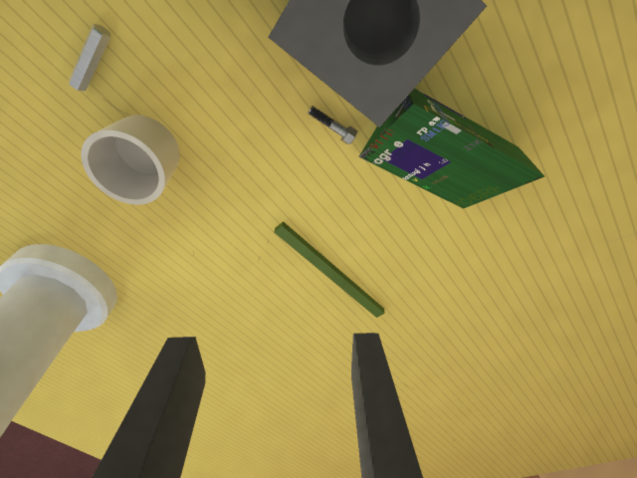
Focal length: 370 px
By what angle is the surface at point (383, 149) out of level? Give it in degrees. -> 37
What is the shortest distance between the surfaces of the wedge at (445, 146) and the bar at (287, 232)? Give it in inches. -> 2.9
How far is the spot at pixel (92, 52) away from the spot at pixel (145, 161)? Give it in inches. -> 2.6
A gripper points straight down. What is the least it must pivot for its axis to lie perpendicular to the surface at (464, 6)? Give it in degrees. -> 0
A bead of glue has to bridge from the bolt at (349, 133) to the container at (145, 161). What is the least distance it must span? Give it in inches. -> 3.5
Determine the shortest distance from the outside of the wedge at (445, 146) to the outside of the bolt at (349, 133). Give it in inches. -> 0.4
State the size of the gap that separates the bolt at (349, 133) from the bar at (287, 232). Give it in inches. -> 3.0
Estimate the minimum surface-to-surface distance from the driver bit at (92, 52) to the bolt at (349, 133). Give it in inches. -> 4.5
